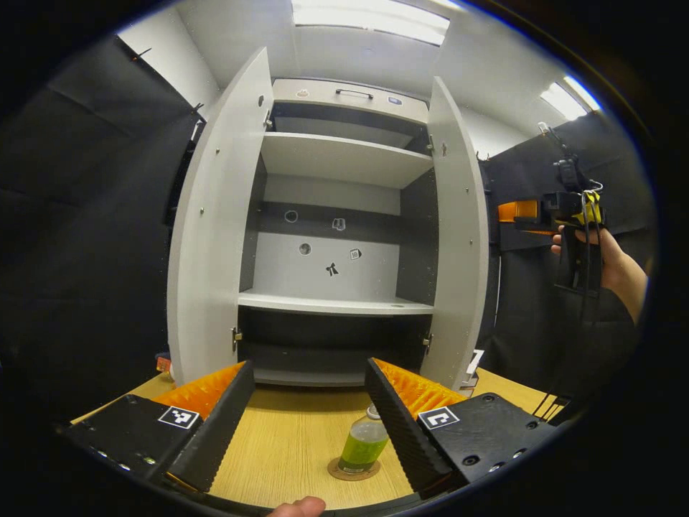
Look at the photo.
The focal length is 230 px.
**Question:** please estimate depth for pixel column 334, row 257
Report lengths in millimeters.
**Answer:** 731mm

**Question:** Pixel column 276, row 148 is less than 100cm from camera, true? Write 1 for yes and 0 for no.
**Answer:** 1

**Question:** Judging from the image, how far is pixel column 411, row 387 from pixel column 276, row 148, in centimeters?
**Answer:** 60.5cm

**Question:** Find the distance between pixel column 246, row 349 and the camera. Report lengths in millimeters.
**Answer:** 567mm

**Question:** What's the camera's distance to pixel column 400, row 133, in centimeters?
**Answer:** 62.3cm

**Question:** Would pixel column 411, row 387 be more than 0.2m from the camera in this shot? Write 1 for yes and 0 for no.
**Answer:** 0

